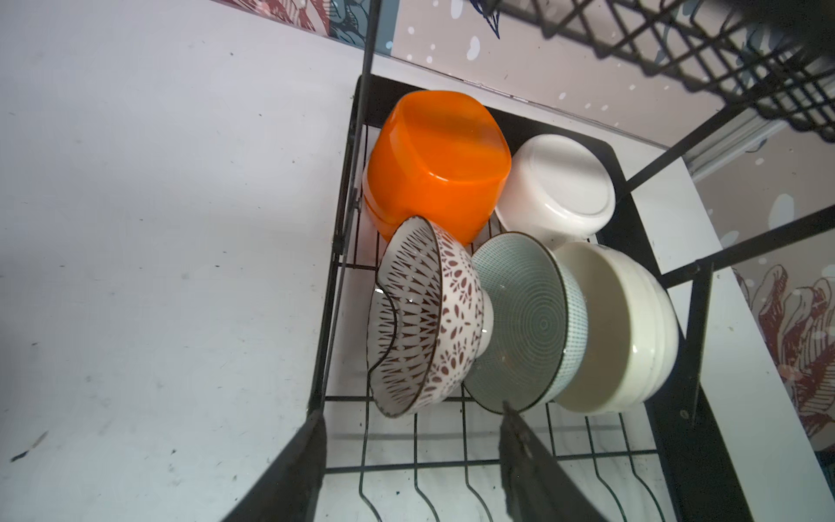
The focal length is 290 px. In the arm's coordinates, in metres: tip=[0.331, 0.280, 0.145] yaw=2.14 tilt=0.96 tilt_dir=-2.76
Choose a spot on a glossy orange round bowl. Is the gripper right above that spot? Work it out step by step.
Glossy orange round bowl: pixel (439, 164)
Where the gripper would land: (363, 419)
Offset right in the picture ≈ 0.028 m
Offset up in the picture ≈ 0.141 m
Picture right, in the arm's axes = (cos(yaw), sin(yaw)) = (cos(2.14), sin(2.14)) = (-0.539, 0.842)
Picture up, in the arm's axes = (-sin(yaw), cos(yaw)) = (-0.842, -0.539)
Move = offset right × picture right + offset up × picture up = 0.028 × (-0.539, 0.842) + 0.141 × (-0.842, -0.539) = (-0.134, -0.052) m
New position = tip + move = (0.331, 0.280) + (-0.134, -0.052) = (0.197, 0.228) m
Length of the move = √((-0.134)² + (-0.052)²) = 0.144 m
Lined up (within 0.02 m)? 0.144 ≥ 0.02, so no
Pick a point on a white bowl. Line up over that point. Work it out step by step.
White bowl: pixel (633, 325)
Where the gripper would land: (363, 419)
Offset right in the picture ≈ 0.132 m
Offset up in the picture ≈ 0.043 m
Picture right, in the arm's axes = (cos(yaw), sin(yaw)) = (cos(2.14), sin(2.14)) = (-0.539, 0.842)
Picture up, in the arm's axes = (-sin(yaw), cos(yaw)) = (-0.842, -0.539)
Move = offset right × picture right + offset up × picture up = 0.132 × (-0.539, 0.842) + 0.043 × (-0.842, -0.539) = (-0.107, 0.088) m
New position = tip + move = (0.331, 0.280) + (-0.107, 0.088) = (0.224, 0.368) m
Length of the move = √((-0.107)² + 0.088²) = 0.139 m
Lined up already (within 0.02 m)? 0.139 ≥ 0.02, so no
